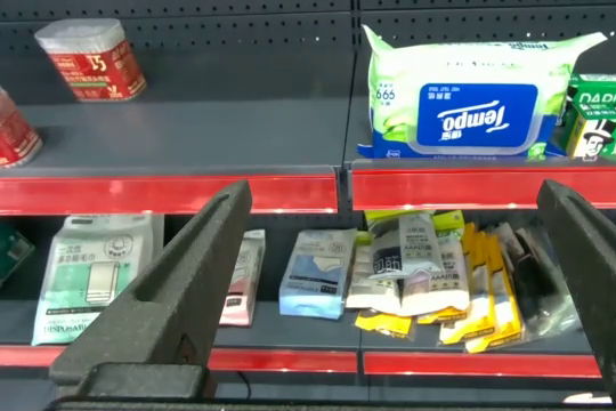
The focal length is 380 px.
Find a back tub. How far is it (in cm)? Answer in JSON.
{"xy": [92, 63], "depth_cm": 44.3}
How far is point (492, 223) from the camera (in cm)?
77.9
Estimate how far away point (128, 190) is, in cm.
37.5
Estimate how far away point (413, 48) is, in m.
0.291
